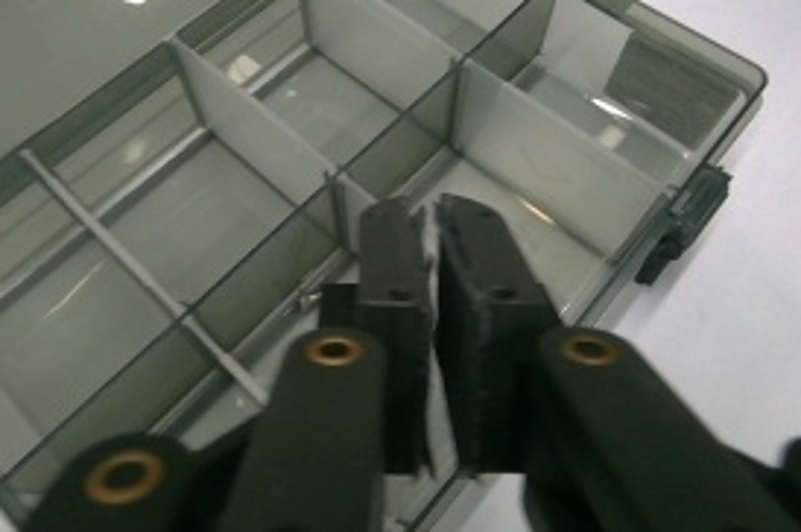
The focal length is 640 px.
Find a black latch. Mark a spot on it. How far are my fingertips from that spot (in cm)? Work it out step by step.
Where the fingertips would meet: at (417, 249), depth ≈ 11.2 cm
Black latch: at (705, 191), depth ≈ 15.7 cm
Forward = object depth − fingertip depth = 15.7 − 11.2 = 4.5 cm
Right of the fingertips ≈ 7.6 cm
Down from the fingertips ≈ -1.2 cm
Straight-line distance = √(forward² + right² + down²) = √(4.5² + 7.6² + (-1.2)²) = 8.9 cm
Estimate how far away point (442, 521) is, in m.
0.151
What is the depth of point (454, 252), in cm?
8.7
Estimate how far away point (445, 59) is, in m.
0.170
